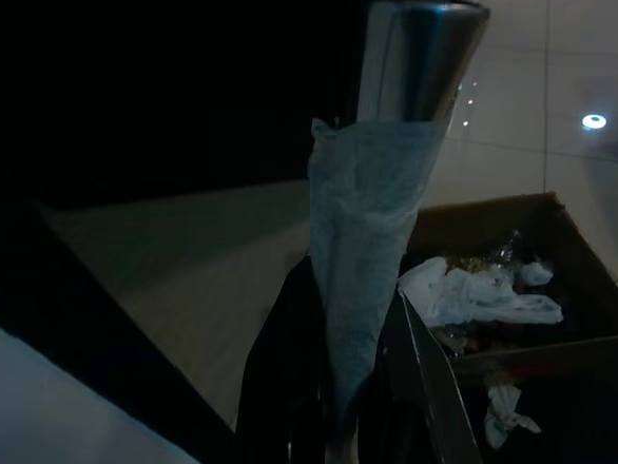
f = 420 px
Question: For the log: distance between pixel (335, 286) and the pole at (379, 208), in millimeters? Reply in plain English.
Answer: Pixel (335, 286) and the pole at (379, 208) sit about 14 millimeters from each other.

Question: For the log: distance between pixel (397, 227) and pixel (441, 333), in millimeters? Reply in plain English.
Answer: Pixel (397, 227) and pixel (441, 333) sit about 785 millimeters from each other.

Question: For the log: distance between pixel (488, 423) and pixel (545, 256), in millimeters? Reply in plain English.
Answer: Pixel (488, 423) and pixel (545, 256) sit about 351 millimeters from each other.

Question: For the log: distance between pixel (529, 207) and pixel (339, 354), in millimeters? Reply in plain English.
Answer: Pixel (529, 207) and pixel (339, 354) sit about 891 millimeters from each other.

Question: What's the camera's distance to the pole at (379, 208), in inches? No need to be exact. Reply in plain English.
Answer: The pole at (379, 208) sits 2 inches from the camera.

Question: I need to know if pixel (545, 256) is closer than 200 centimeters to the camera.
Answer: Yes

